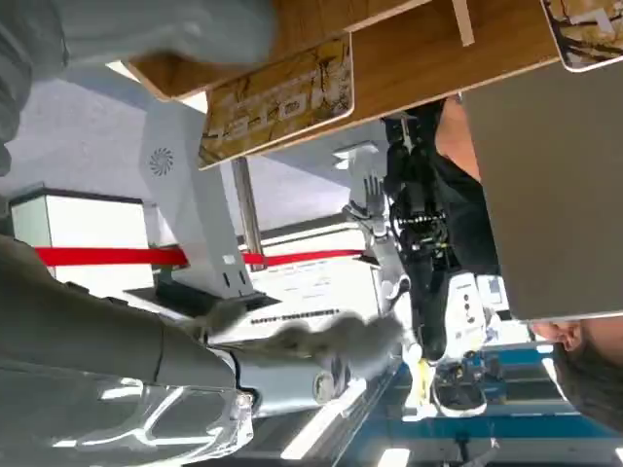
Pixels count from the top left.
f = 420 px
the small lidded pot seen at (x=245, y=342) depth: not in frame
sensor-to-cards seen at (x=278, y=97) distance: 0.13 metres
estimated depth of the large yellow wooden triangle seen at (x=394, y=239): not in the image
